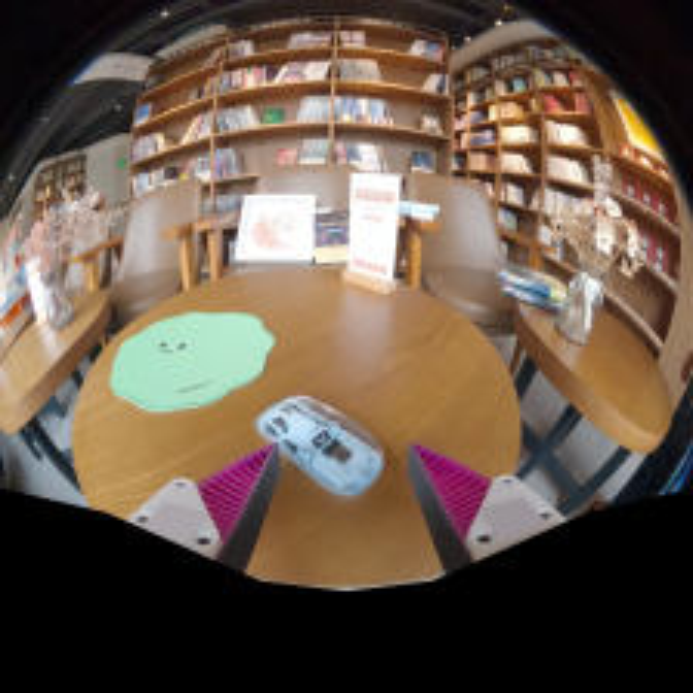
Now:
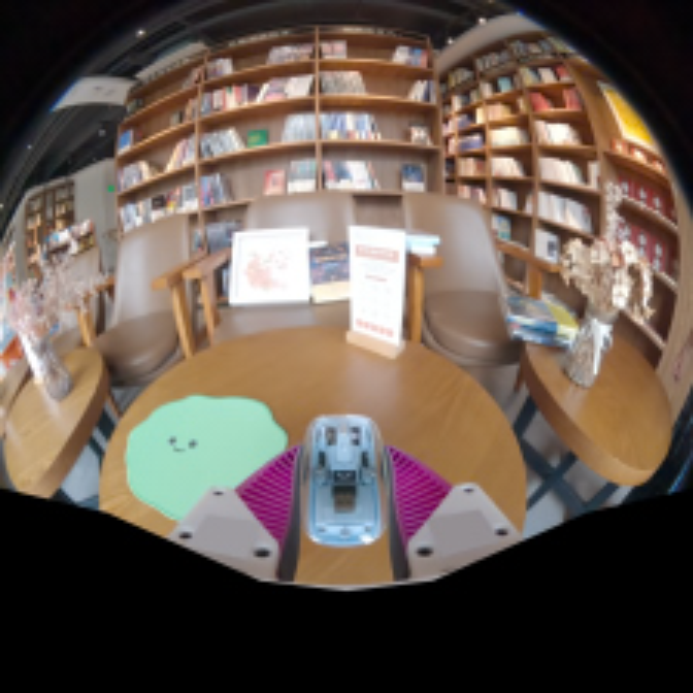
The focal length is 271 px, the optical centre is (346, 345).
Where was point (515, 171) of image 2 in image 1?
[523, 168]
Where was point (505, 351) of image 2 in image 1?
[500, 315]
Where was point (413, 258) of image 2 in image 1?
[412, 221]
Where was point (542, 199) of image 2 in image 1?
[549, 196]
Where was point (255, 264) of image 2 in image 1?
[262, 225]
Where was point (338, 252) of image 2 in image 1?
[342, 218]
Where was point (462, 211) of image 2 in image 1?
[466, 193]
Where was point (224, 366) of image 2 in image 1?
[223, 293]
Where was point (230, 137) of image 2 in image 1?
[246, 114]
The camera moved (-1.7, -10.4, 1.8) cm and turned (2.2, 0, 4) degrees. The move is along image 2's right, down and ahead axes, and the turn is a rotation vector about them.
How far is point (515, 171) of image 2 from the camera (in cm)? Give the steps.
Same point in image 1: (523, 168)
Lens distortion: too large to triangulate
Depth ≈ 185.6 cm
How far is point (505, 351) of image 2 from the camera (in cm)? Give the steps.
Same point in image 1: (500, 315)
Lens distortion: too large to triangulate
Depth ≈ 71.4 cm
